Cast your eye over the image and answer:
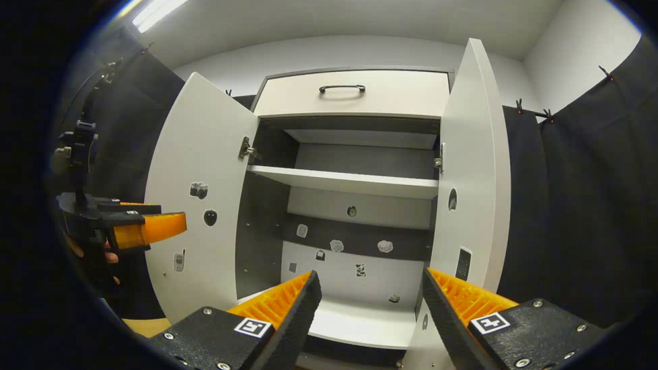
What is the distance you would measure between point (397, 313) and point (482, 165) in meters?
0.54

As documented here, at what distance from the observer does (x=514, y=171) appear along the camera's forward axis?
20.71 inches

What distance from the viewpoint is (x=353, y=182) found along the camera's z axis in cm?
37.5

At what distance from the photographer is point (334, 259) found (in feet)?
1.84

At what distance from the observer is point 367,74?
1.232 feet

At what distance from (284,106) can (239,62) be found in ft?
5.83

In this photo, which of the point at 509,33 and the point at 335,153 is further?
the point at 509,33

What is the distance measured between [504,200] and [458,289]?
0.240 ft

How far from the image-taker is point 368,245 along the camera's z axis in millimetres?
532

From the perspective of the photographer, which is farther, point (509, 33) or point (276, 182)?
point (509, 33)

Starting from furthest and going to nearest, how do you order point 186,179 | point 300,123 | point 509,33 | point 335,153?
point 509,33 → point 335,153 → point 300,123 → point 186,179

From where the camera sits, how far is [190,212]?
31.5 cm

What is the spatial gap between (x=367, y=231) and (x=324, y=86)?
402mm

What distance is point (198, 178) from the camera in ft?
1.07

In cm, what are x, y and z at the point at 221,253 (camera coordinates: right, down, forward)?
(-22.7, 16.0, 38.5)

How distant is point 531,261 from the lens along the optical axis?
44.0cm

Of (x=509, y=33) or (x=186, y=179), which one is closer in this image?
(x=186, y=179)

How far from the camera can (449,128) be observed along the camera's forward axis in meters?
0.26

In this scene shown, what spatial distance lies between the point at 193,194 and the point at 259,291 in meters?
0.37

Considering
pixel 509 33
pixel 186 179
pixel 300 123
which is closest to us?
pixel 186 179

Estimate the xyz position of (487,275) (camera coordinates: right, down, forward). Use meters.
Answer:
(0.099, 0.071, 0.101)

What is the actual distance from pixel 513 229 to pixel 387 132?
566 mm

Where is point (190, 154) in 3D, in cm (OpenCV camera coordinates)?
(-23.4, -5.2, 30.2)
